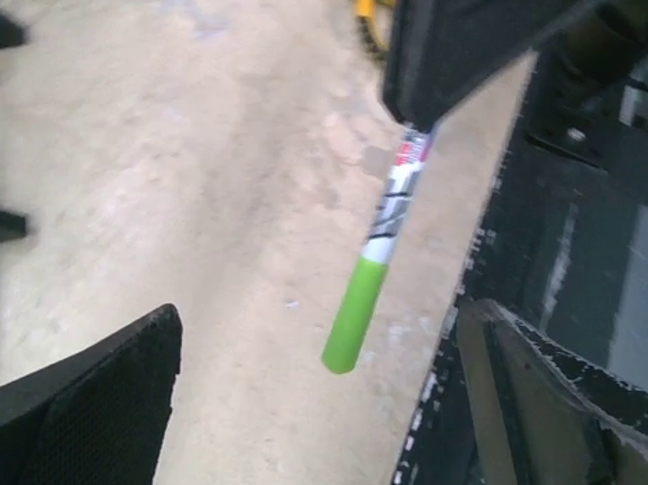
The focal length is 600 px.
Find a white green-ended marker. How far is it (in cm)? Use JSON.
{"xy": [351, 323], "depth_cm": 20.9}
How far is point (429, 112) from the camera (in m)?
0.18
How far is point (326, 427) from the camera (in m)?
0.36
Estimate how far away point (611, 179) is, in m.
0.45
